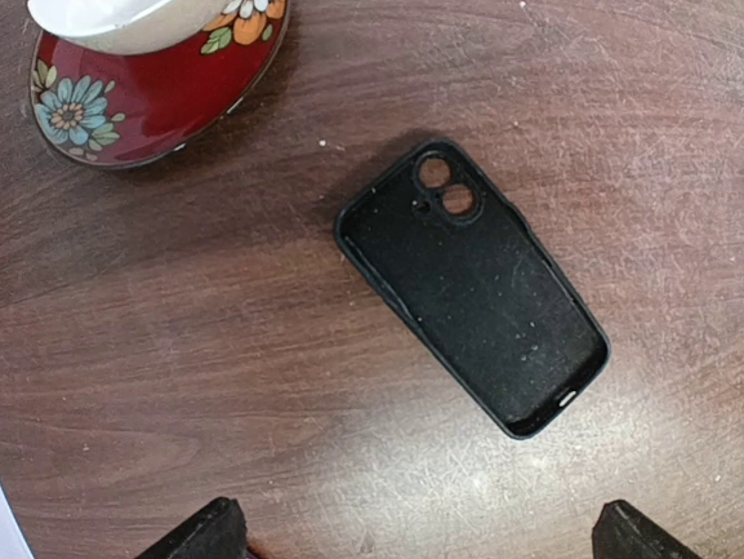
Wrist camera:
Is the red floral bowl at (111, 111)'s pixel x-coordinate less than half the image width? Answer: yes
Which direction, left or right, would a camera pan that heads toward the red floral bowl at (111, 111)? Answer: left
